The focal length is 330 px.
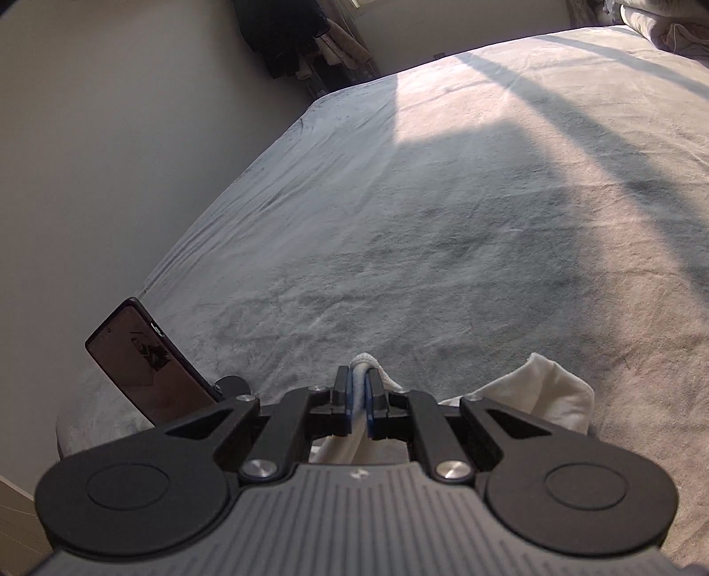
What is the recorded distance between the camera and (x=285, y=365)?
11.97 inches

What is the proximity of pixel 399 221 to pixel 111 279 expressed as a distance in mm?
1414

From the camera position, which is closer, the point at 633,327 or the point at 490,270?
the point at 633,327

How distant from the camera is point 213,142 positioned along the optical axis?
5.296ft

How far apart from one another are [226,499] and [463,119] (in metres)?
0.616

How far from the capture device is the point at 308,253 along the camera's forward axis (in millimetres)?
431

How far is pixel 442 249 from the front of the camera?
30.8 cm

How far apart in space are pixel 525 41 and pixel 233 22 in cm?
200.4

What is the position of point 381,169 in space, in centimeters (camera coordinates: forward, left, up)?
(50.3, -3.9, 20.1)

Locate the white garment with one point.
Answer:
[540,399]

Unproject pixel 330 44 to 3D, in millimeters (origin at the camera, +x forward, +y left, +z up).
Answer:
(1797, 181, 1733)

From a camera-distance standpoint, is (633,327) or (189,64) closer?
(633,327)

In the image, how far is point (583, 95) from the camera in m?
0.379

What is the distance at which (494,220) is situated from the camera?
29.7 cm

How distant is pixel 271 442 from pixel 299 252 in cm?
39.3

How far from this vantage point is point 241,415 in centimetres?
7.8

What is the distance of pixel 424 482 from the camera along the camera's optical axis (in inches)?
2.16

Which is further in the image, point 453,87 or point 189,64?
point 189,64
